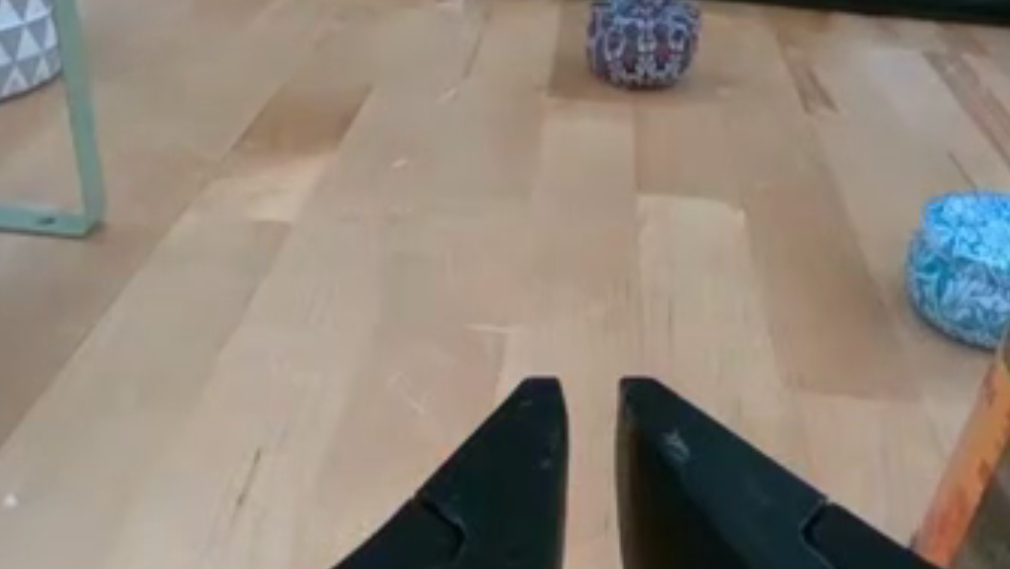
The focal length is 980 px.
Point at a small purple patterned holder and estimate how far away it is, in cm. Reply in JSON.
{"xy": [642, 43], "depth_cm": 53.4}
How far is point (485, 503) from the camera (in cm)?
7.3
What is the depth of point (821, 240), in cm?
42.8
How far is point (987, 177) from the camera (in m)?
0.493
